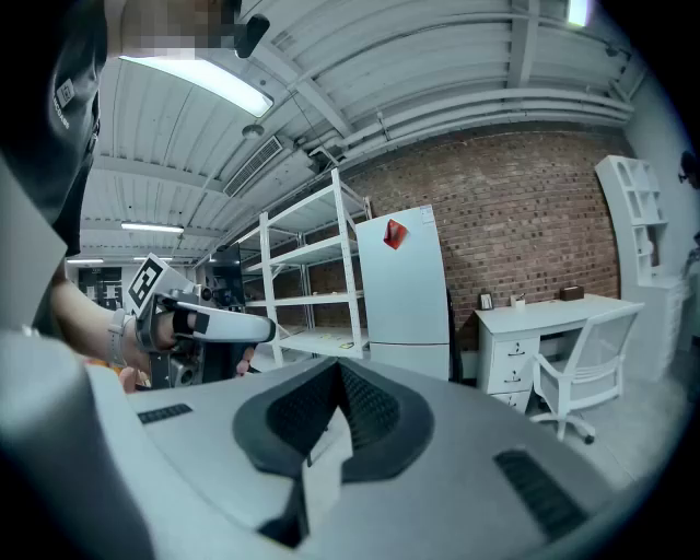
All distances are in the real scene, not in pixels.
- How far is it from point x=272, y=186 over to point x=294, y=196?
- approx. 1.1 feet
- What is the direct line distance between point x=445, y=144 and point x=394, y=275?
- approx. 5.2 feet
- How far is point x=313, y=237 from where the picture was taken?
- approx. 6.8 feet
- Which object, point x=286, y=133 or point x=294, y=196, has more distance to the camera?
- point x=294, y=196
- Work out which of point x=445, y=144 and point x=272, y=186 is closer to the camera.
- point x=445, y=144
- How far away does point x=429, y=165 sit from the point where this was shot?
- approx. 4.5 feet
- Checking: how far is point x=394, y=275 from my camera right now?
- approx. 3.3 feet
